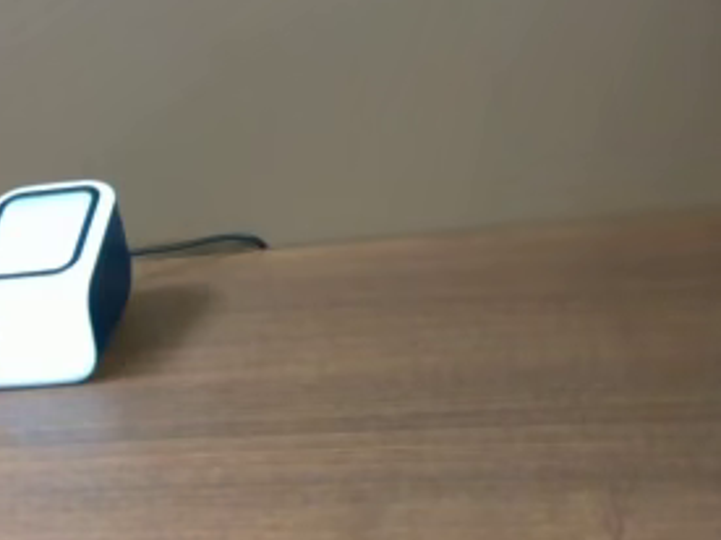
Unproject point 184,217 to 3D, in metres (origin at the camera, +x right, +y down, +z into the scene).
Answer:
(-0.135, -0.040, 0.640)

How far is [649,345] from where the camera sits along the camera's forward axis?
18.15 inches

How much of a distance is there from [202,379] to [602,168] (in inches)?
12.42

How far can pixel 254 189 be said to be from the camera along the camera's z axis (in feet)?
2.049

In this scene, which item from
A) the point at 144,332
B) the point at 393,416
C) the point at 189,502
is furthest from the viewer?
the point at 144,332

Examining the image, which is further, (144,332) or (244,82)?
(244,82)

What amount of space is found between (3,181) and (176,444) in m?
0.313

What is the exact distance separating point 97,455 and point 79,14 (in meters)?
0.309

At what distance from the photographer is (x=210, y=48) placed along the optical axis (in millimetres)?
577

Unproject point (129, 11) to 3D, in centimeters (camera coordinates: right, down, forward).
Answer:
(-15.8, -17.6, 56.9)

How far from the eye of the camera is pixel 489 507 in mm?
365

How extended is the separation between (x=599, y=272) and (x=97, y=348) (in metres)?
0.312

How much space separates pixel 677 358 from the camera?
448 mm

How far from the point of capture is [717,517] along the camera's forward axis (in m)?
0.344

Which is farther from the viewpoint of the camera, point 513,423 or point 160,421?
point 160,421

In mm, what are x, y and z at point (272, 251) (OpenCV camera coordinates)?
(-66, -14, 634)

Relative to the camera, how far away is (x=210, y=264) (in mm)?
630

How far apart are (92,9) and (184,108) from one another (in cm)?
9.0

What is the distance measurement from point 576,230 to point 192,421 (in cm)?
30.5

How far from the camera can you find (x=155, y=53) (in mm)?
580

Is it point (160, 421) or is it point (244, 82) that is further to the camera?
point (244, 82)

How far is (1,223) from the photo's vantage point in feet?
1.752

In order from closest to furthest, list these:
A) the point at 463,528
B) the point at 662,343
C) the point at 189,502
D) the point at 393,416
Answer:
1. the point at 463,528
2. the point at 189,502
3. the point at 393,416
4. the point at 662,343
